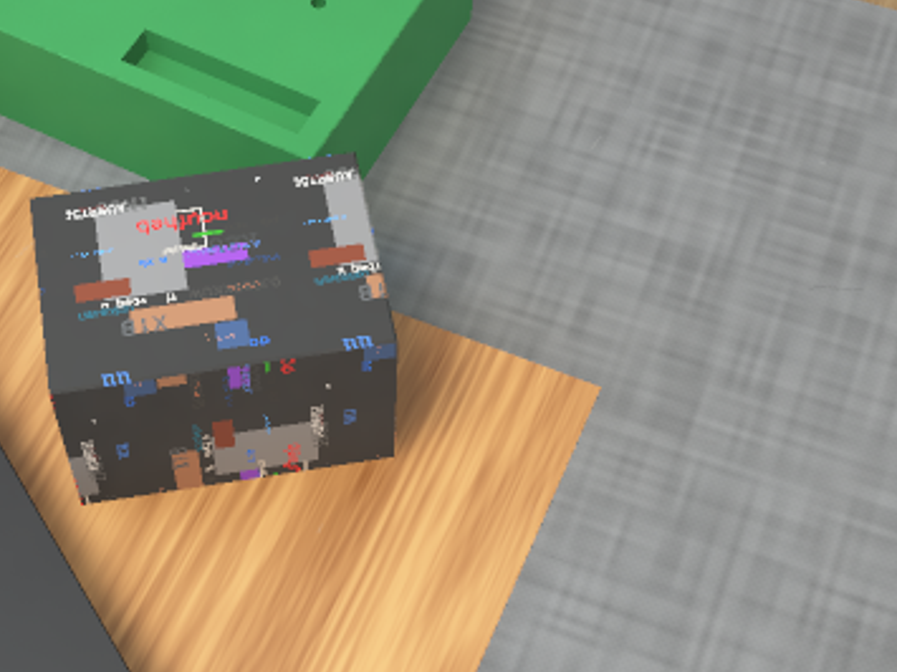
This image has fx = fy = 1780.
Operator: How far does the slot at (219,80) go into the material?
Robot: ~0.009 metres
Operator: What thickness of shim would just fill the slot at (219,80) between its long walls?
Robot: ~0.014 metres
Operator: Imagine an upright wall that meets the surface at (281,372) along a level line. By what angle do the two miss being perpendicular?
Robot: ~89°
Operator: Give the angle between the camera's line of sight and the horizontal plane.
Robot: ~57°
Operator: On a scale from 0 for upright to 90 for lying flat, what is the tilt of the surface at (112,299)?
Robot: ~90°
